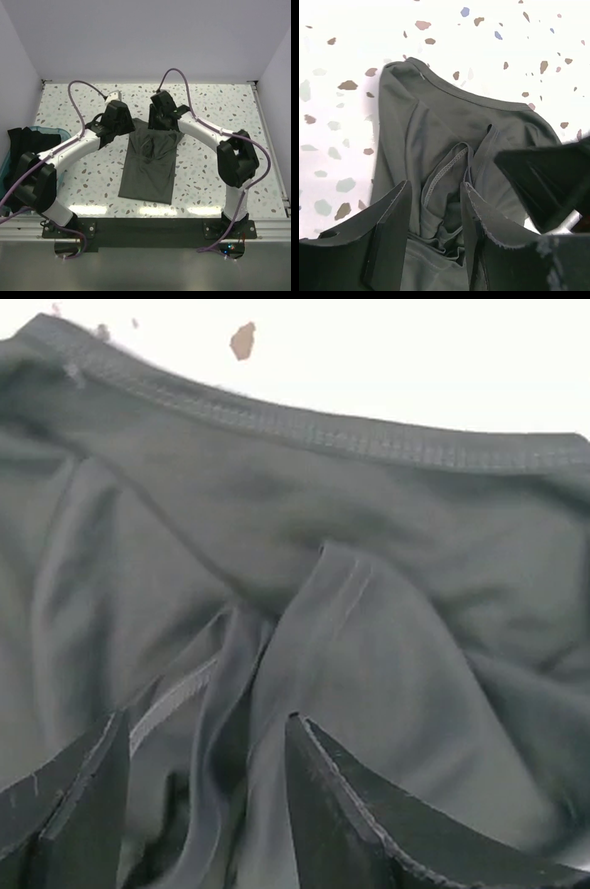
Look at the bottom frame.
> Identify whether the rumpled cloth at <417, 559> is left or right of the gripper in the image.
Right.
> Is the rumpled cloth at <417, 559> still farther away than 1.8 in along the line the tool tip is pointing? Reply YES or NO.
YES.
